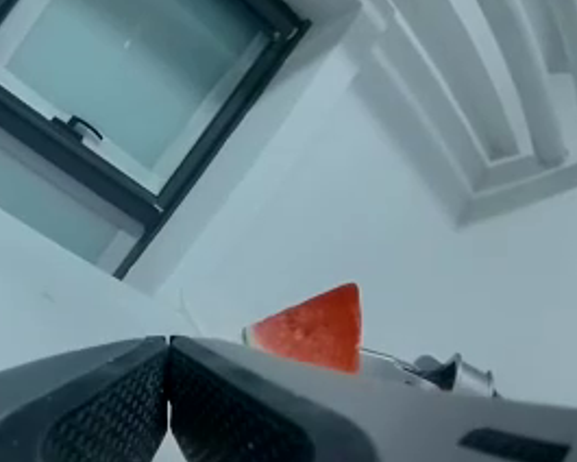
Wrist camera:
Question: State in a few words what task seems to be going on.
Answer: Picking up a watermelon slice

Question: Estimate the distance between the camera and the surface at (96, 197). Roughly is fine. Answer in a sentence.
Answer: The surface at (96, 197) sits 942mm from the camera.

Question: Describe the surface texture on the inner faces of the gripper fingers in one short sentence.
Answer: The inner faces are black with a fine, bumpy grid-like texture.

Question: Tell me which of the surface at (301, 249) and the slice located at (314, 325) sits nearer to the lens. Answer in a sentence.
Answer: In the comparison between the surface at (301, 249) and the slice located at (314, 325), the closer to the camera is the slice located at (314, 325).

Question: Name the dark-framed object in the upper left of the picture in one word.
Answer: Window

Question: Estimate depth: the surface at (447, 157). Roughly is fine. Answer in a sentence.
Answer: From the look of it, the surface at (447, 157) is 1329mm from the camera.

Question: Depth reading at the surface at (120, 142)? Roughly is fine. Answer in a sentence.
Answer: The distance between the lens and the surface at (120, 142) is 921mm.

